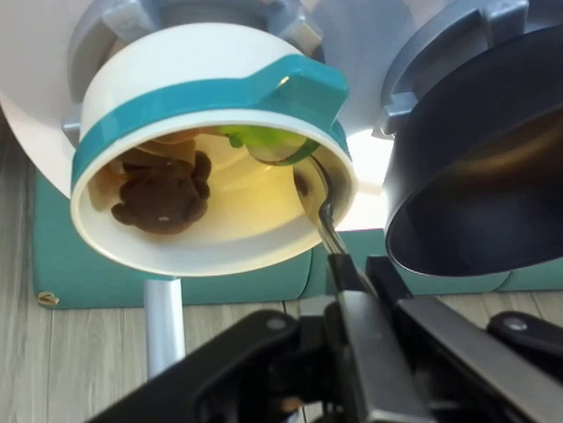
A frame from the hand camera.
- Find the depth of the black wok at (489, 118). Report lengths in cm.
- Maybe 20.2 cm.
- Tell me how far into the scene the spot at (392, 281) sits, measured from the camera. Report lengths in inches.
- 6.0 in, roughly.
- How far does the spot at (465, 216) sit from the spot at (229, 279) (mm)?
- It comes to 1164 mm.
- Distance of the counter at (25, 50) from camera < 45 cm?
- Yep.
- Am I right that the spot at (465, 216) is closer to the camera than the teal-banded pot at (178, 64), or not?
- Nope.
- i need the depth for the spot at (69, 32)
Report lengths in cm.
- 22.9 cm.
